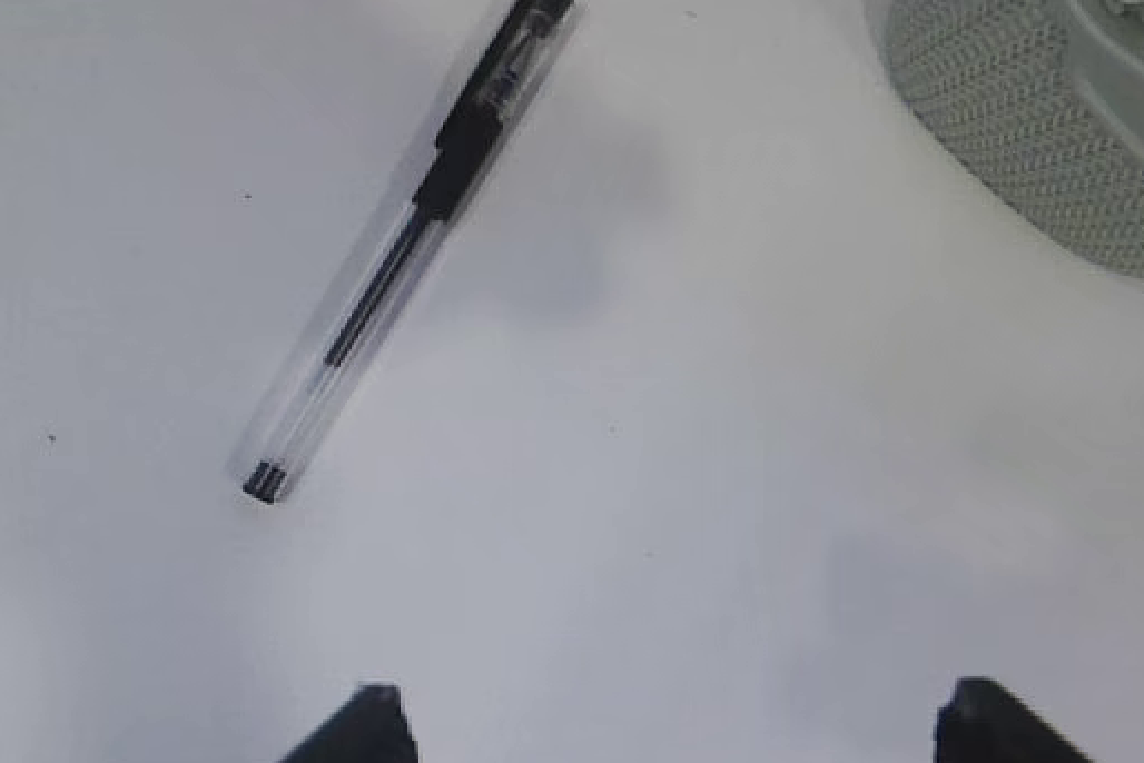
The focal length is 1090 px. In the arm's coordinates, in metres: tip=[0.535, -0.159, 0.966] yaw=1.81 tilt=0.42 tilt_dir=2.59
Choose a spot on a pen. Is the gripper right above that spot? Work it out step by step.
Pen: at (517, 58)
Going straight down, the gripper lands at: (456, 497)
Offset right in the picture ≈ 0.019 m
Offset up in the picture ≈ 0.113 m
Picture right, in the arm's axes = (cos(yaw), sin(yaw)) = (cos(1.81), sin(1.81)) = (-0.237, 0.972)
Picture up, in the arm's axes = (-sin(yaw), cos(yaw)) = (-0.972, -0.237)
Move = offset right × picture right + offset up × picture up = 0.019 × (-0.237, 0.972) + 0.113 × (-0.972, -0.237) = (-0.114, -0.008) m
New position = tip + move = (0.535, -0.159) + (-0.114, -0.008) = (0.421, -0.167) m
Length of the move = √((-0.114)² + (-0.008)²) = 0.114 m
Lined up (within 0.02 m)? 0.114 ≥ 0.02, so no
